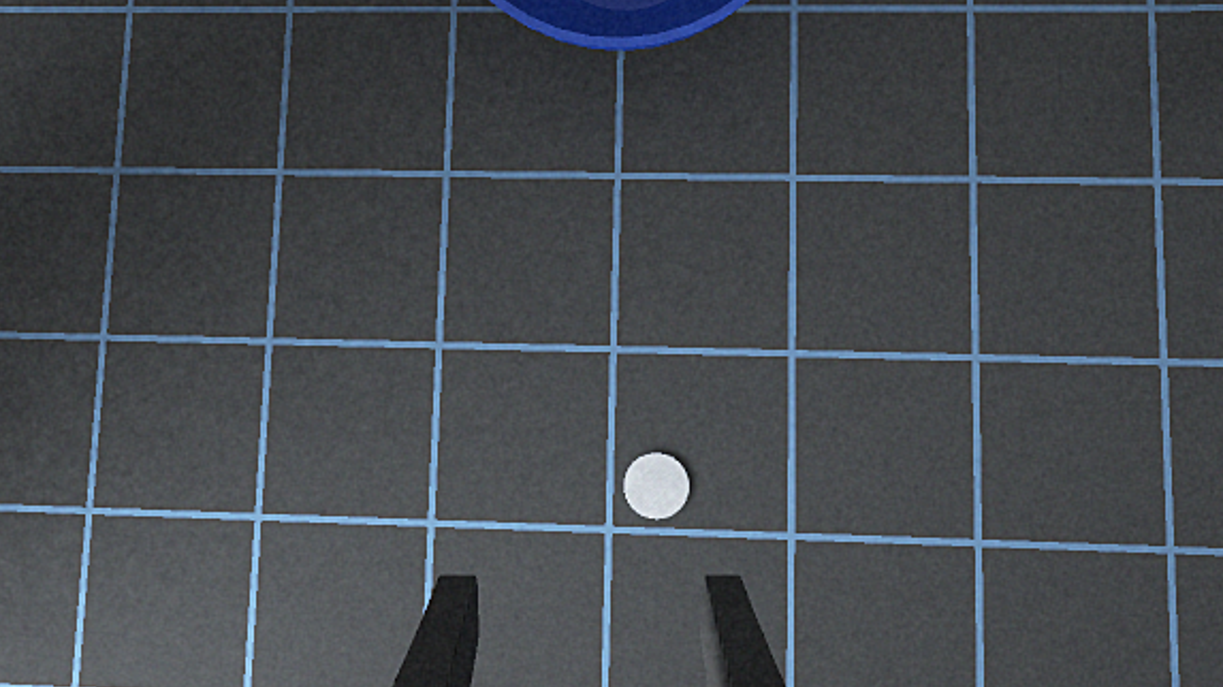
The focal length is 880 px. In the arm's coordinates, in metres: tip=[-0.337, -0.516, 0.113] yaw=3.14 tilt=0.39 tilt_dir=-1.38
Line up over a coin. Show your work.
Coin: pixel (656, 485)
Going straight down, the gripper lands at: (623, 503)
Offset right in the image ≈ 0.011 m
Offset up in the image ≈ 0.006 m
Image right, in the arm's axes = (cos(yaw), sin(yaw)) = (cos(3.14), sin(3.14)) = (-1.000, 0.002)
Image up, in the arm's axes = (-sin(yaw), cos(yaw)) = (-0.002, -1.000)
Move = offset right · image right + offset up · image up = 0.011 · (-1.000, 0.002) + 0.006 · (-0.002, -1.000) = (-0.011, -0.006) m
New position = tip + move = (-0.337, -0.516) + (-0.011, -0.006) = (-0.348, -0.522) m
Length of the move = √((-0.011)² + (-0.006)²) = 0.013 m
Lined up before the move (within 0.02 m)? 0.013 < 0.02, so yes
